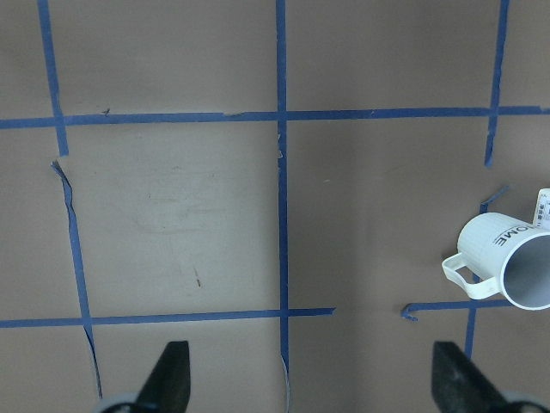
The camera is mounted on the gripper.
Prompt: Give me the range from the camera to pixel (157, 352).
(1) 0.711 m
(2) 0.348 m
(3) 0.243 m
(4) 0.497 m
Response: 4

Prompt: From where this photo was taken, how far away is pixel (384, 204)?
(1) 0.231 m
(2) 0.468 m
Response: 2

Prompt: I'd like the distance from the camera to pixel (289, 346).
(1) 0.239 m
(2) 0.505 m
(3) 0.113 m
Response: 2

Prompt: Between pixel (516, 391) and pixel (62, 247), which is further from where the shot was taken?
(1) pixel (516, 391)
(2) pixel (62, 247)
Response: 1

Prompt: Based on this photo, what's the distance between pixel (427, 309) and pixel (289, 346)?
(1) 0.181 m
(2) 0.103 m
(3) 0.319 m
(4) 0.562 m
Response: 1

Prompt: Work out how far pixel (384, 204) is from pixel (62, 247).
(1) 0.377 m
(2) 0.231 m
Response: 1

Prompt: Work out how far pixel (360, 332) is from the camera's viewpoint.
(1) 2.223 m
(2) 0.506 m
(3) 1.060 m
Response: 2

Prompt: How much distance separates the camera from pixel (427, 309)?
(1) 1.755 m
(2) 0.503 m
(3) 0.940 m
(4) 0.269 m
Response: 2

